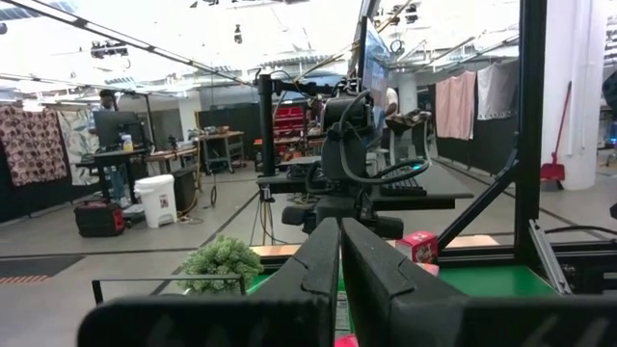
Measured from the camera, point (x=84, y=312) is 2.17 m away.
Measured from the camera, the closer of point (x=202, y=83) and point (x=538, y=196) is point (x=538, y=196).
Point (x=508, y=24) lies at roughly 4.65 m from the camera.
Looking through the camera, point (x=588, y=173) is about 3.75 m away.
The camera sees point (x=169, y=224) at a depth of 3.93 m.
